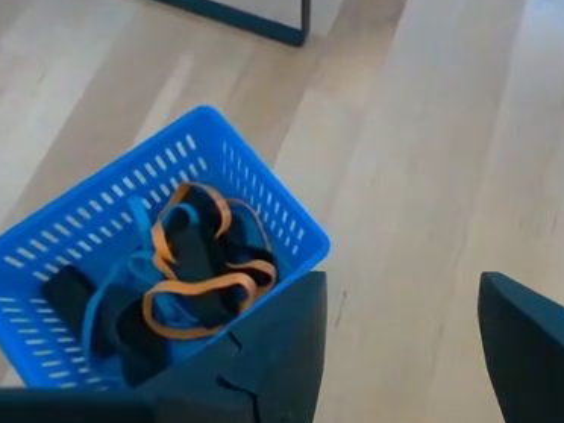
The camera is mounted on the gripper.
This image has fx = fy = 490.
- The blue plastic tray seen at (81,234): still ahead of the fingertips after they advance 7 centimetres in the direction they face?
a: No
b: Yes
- b
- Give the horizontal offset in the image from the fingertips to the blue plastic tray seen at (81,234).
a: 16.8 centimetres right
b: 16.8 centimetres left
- b
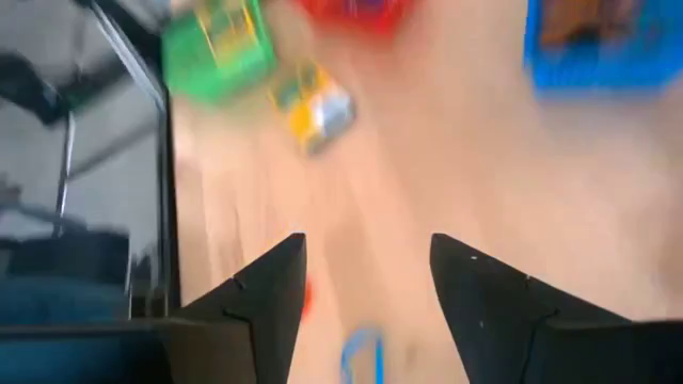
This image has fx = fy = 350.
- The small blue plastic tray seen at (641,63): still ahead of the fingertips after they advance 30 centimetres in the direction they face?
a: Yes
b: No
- b
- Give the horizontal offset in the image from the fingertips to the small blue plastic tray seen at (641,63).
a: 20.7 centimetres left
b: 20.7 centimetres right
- b
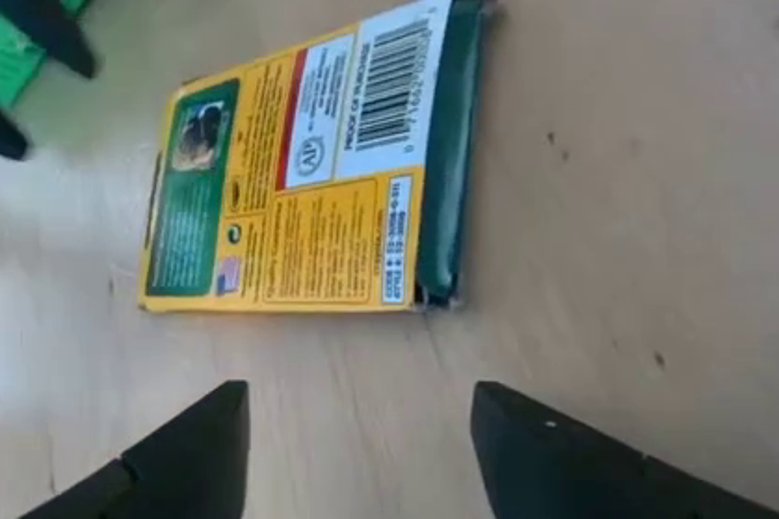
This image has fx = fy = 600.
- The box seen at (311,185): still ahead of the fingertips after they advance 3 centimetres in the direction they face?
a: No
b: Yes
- b
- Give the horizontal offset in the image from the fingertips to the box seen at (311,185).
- 1.1 centimetres left
